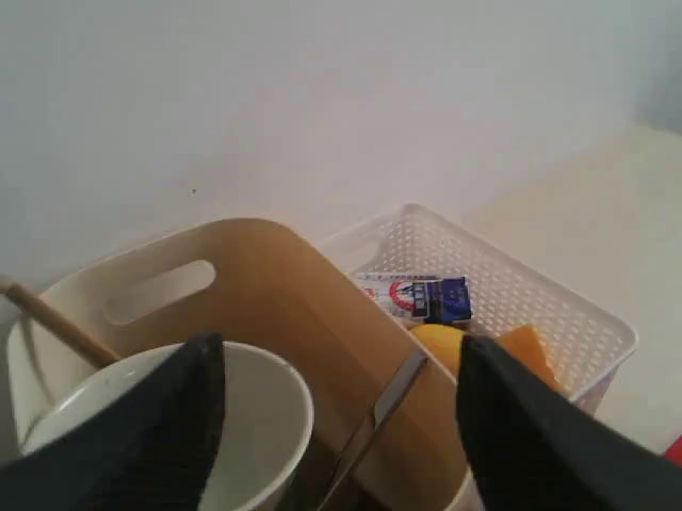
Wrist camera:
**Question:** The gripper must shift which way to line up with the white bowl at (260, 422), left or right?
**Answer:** left

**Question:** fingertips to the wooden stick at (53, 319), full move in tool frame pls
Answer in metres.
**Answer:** 0.162 m left, then 0.079 m down, then 0.161 m forward

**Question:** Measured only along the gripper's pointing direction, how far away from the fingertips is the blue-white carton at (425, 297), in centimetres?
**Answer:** 27.6 cm

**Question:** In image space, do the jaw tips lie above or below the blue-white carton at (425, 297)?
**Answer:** below

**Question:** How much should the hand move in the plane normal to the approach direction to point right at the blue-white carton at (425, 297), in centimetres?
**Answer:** 6.8 cm right, then 12.6 cm down

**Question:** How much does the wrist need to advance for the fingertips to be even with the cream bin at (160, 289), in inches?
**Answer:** 9.2 in

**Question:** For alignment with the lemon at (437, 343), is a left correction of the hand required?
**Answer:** no

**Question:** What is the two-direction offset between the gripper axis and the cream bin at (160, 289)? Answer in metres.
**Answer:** 0.128 m left, then 0.097 m down

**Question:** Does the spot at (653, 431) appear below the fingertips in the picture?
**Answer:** yes

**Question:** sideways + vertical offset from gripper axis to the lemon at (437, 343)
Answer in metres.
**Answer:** 0.068 m right, then 0.133 m down

